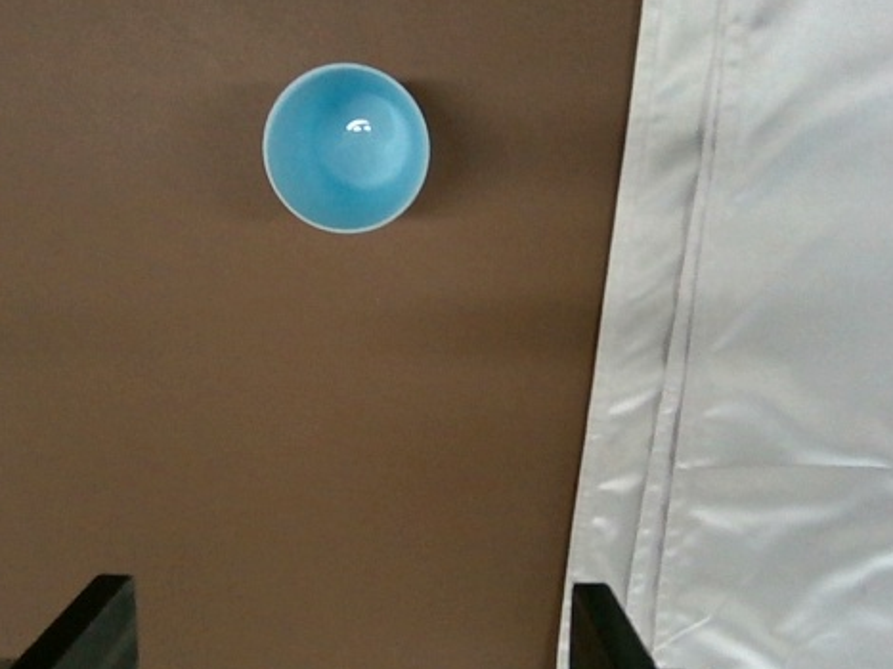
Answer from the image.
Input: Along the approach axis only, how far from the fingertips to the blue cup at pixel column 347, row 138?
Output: 0.257 m
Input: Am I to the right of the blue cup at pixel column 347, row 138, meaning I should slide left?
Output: yes
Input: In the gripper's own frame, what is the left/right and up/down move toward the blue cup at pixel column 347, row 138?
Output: left 0.020 m, up 0.149 m
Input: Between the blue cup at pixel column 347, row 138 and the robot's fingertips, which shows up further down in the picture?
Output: the robot's fingertips
